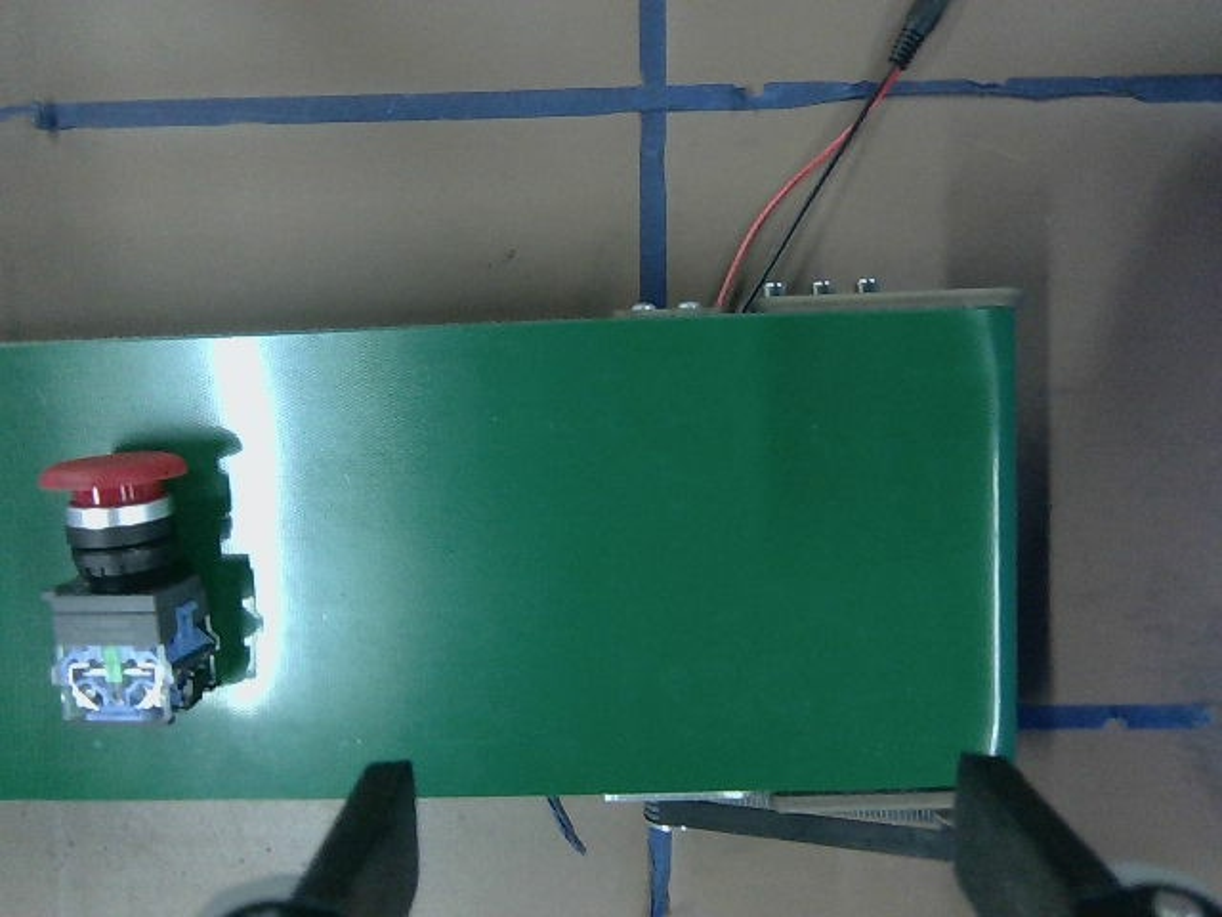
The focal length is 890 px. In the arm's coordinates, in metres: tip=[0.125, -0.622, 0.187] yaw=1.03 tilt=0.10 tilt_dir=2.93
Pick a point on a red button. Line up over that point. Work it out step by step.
Red button: pixel (121, 478)
Going straight down, the gripper lands at: (666, 634)
Error right in the image ≈ -0.165 m
Error up in the image ≈ 0.053 m
Image right, in the arm's axes = (cos(yaw), sin(yaw)) = (cos(1.03), sin(1.03)) = (0.515, 0.857)
Image up, in the arm's axes = (-sin(yaw), cos(yaw)) = (-0.857, 0.515)
Move = error right * image right + error up * image up = -0.165 * (0.515, 0.857) + 0.053 * (-0.857, 0.515) = (-0.130, -0.114) m
Target = tip + move = (0.125, -0.622) + (-0.130, -0.114) = (-0.005, -0.736) m
Length of the move = sqrt((-0.130)^2 + (-0.114)^2) = 0.173 m
Already lined up (within 0.02 m)? 0.173 >= 0.02, so no
